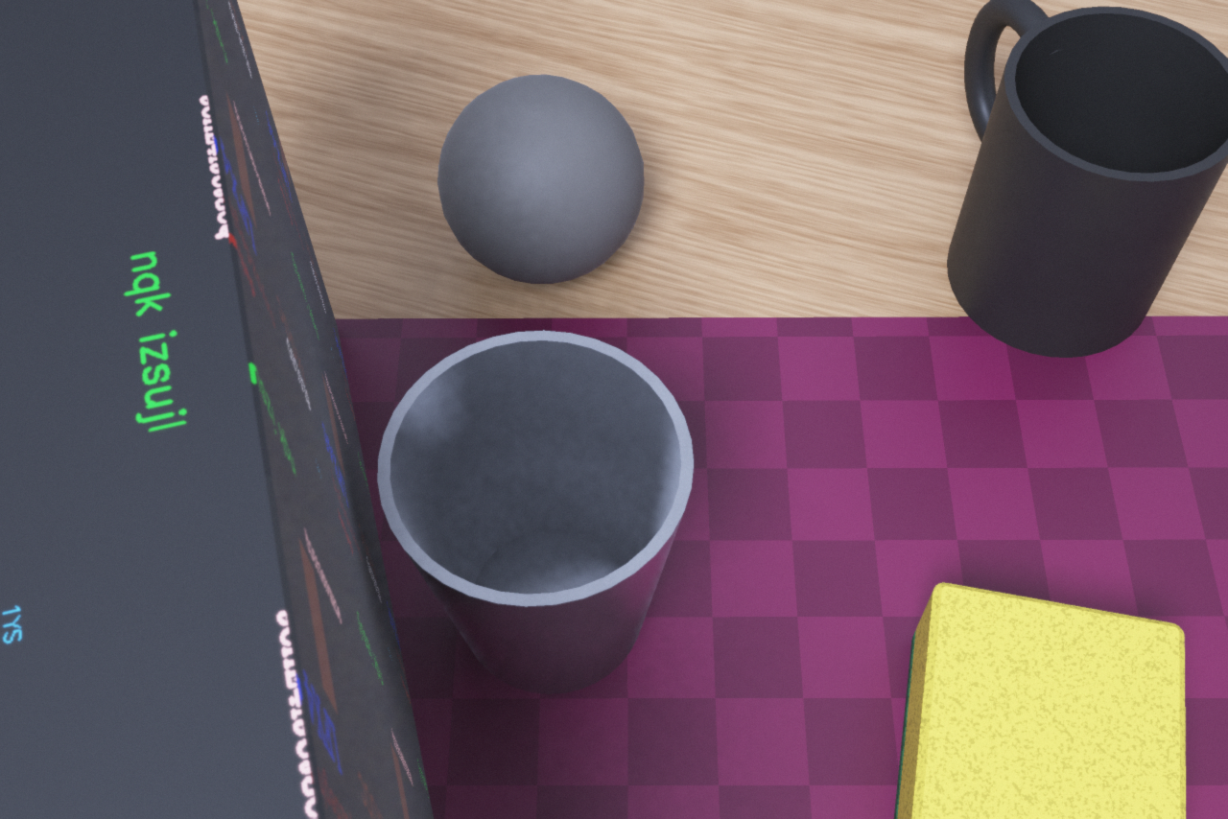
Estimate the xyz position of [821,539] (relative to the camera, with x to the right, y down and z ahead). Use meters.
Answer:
(0.062, 0.039, 0.423)

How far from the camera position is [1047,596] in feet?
1.35

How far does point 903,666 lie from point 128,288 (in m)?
0.26

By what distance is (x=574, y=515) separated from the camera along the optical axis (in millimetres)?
414

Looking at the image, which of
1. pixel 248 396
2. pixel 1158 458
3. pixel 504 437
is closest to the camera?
pixel 248 396

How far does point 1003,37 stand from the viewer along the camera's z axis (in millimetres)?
535

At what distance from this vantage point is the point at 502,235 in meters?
0.43

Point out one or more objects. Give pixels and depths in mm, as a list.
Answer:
- mug (1067, 217): 402 mm

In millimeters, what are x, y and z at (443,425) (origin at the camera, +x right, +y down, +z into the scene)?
(-44, 4, 363)

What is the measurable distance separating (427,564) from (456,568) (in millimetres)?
71

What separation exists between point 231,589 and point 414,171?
334 millimetres

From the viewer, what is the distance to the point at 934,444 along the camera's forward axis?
0.44 metres

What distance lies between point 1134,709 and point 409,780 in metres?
0.18

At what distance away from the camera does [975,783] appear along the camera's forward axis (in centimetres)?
34.7

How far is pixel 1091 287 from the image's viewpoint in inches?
16.69

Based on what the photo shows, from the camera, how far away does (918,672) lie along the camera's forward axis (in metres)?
0.38

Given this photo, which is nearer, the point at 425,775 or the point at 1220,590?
the point at 425,775
